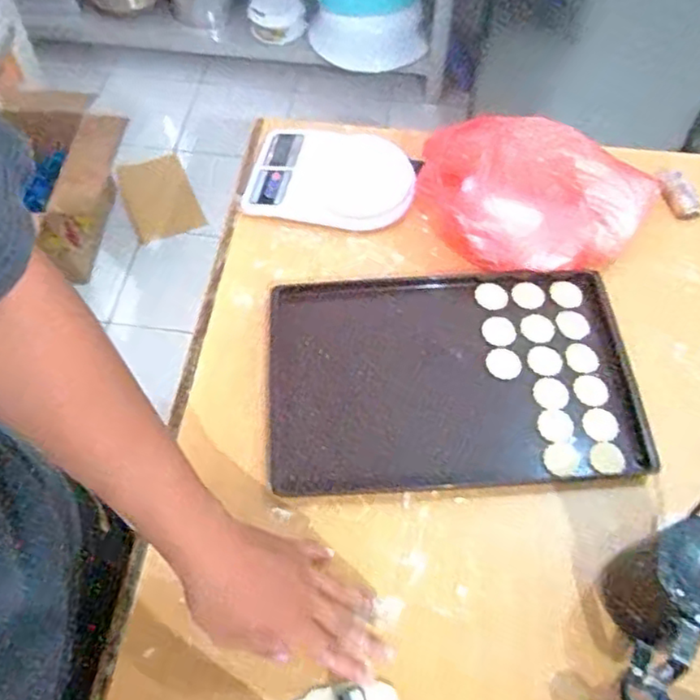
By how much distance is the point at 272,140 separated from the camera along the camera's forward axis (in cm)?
81.5

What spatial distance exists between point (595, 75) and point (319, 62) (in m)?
0.781

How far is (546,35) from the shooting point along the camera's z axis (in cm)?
179.6

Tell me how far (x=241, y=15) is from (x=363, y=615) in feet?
6.098

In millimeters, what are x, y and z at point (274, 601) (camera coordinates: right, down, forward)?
(-56, 188, 485)

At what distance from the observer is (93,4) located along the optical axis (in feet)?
6.351

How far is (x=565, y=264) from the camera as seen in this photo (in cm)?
72.7

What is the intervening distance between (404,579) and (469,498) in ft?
0.324

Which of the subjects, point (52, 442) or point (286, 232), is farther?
point (286, 232)

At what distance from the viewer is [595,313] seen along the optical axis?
2.339ft

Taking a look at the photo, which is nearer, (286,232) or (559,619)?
(559,619)

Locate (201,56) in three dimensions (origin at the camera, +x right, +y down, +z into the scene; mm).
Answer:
(-447, -886, 1955)

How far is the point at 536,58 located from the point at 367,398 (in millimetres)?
1552

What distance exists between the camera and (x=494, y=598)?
1.886 ft

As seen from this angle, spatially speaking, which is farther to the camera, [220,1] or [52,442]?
[220,1]

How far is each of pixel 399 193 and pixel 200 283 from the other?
979mm

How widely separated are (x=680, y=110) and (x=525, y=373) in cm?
145.6

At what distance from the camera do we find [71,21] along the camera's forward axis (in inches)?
76.38

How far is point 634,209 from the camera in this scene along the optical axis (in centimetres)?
76.2

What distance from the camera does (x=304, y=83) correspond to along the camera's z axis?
1.979 m

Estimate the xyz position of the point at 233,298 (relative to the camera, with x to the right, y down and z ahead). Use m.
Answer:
(-0.131, -0.058, 0.727)

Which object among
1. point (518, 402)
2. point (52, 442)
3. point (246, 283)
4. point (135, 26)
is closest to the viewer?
point (52, 442)

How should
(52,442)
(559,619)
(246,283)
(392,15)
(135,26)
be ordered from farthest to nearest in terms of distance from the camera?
(135,26) > (392,15) > (246,283) > (559,619) > (52,442)
